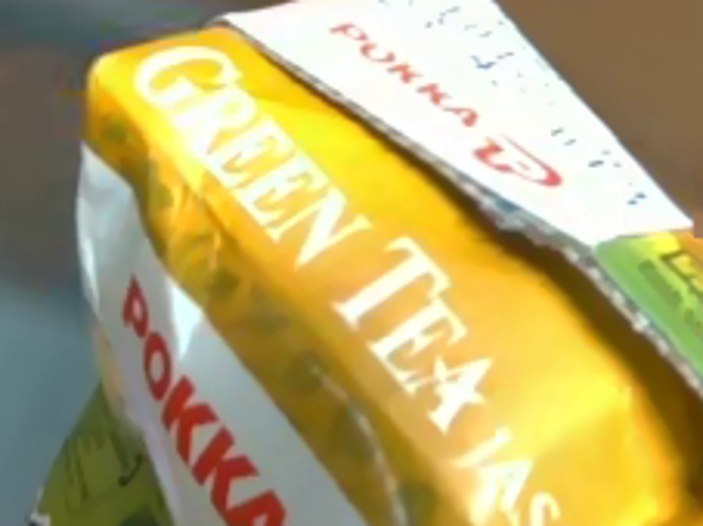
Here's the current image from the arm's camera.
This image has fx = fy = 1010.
Input: which is nearer, the spot at pixel (x=462, y=75) or the spot at pixel (x=320, y=329)
Output: the spot at pixel (x=320, y=329)
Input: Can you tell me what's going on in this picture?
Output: It's a close-up of packaged Pokka green tea, tilted at an angle across the view. Large lettering runs along its top edge, and the brand name appears on two of the visible surfaces. The background is blurry and plain.
Input: how far away is the yellow green tea packet at (x=453, y=425) from the camera in this shot
I need it in cm. Round it.
Output: about 6 centimeters
Input: Compute the depth of the spot at pixel (x=109, y=289) in camera coordinates. I need it in cm. Round it.
Output: about 8 centimeters
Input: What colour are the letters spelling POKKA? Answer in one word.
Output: Red
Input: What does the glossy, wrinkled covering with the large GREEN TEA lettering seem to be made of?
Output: Thin plastic film
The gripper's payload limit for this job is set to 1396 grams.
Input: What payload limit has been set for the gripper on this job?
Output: 1396 grams
